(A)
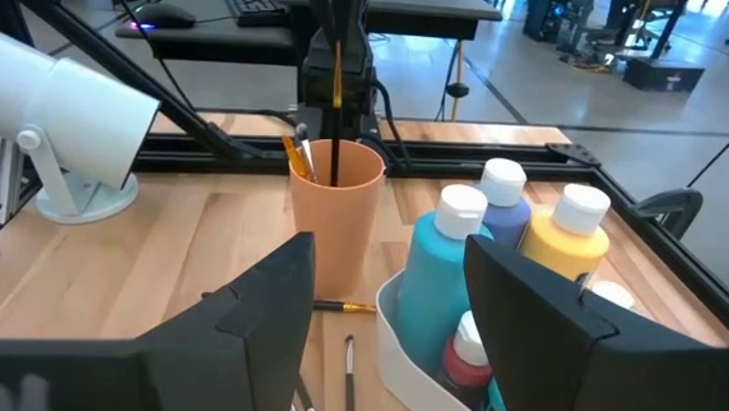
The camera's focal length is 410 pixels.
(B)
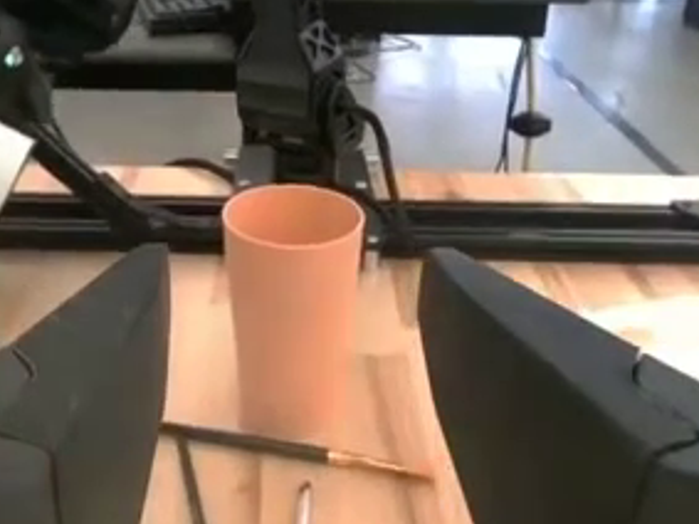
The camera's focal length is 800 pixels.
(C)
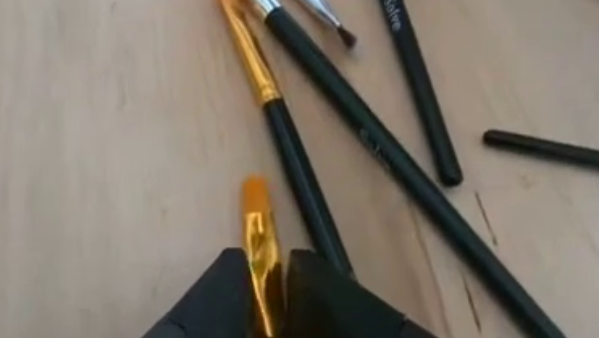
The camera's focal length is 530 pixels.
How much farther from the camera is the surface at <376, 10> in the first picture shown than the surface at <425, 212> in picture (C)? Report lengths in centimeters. 72.3 centimetres
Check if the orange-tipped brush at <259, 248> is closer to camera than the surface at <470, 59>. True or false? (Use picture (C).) true
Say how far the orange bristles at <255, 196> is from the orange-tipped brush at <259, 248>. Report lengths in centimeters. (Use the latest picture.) ~1.0 centimetres
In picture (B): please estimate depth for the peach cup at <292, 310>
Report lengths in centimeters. ~42.7 centimetres
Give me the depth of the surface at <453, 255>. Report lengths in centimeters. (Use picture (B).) ~10.3 centimetres
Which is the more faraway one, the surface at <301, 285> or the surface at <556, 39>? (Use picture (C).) the surface at <556, 39>
